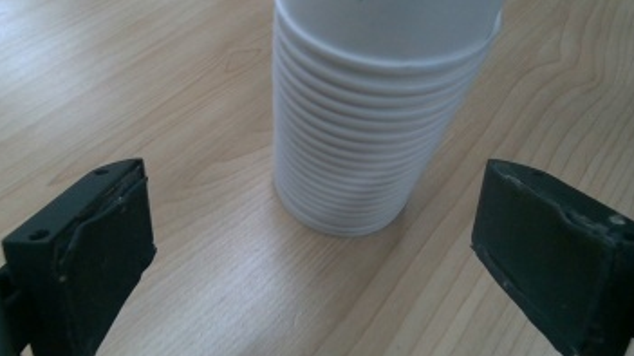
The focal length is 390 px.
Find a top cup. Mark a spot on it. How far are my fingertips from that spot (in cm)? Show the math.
Where the fingertips would meet: at (324, 191), depth: about 11.2 cm
Top cup: at (396, 15), depth: about 9.9 cm
Ahead = object depth - fingertip depth = 9.9 - 11.2 = -1.3 cm
Right of the fingertips: about 1.7 cm
Down from the fingertips: about -4.5 cm
Total distance = sqrt(ahead^2 + right^2 + down^2) = sqrt((-1.3)^2 + 1.7^2 + (-4.5)^2) = 5.0 cm
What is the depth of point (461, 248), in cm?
19.2
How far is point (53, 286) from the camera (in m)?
0.065
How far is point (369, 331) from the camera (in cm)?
17.0
